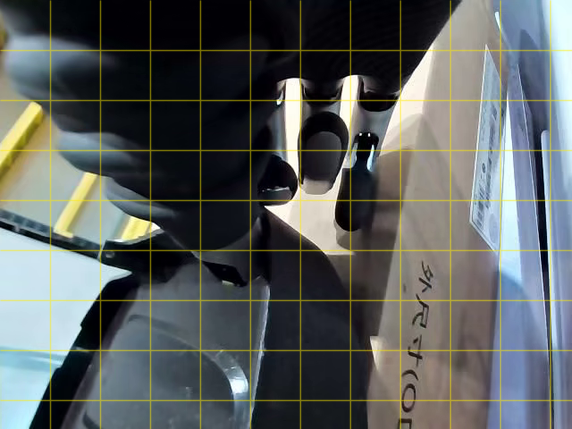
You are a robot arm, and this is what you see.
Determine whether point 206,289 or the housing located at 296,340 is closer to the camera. the housing located at 296,340
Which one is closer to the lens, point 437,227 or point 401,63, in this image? point 401,63
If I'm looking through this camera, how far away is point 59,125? approx. 53 mm
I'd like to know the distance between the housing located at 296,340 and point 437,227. approx. 107 mm
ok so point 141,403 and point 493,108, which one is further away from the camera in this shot point 493,108
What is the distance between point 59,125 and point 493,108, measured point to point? approx. 262 mm
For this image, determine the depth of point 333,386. approx. 78 mm
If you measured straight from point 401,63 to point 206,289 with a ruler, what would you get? approx. 117 mm
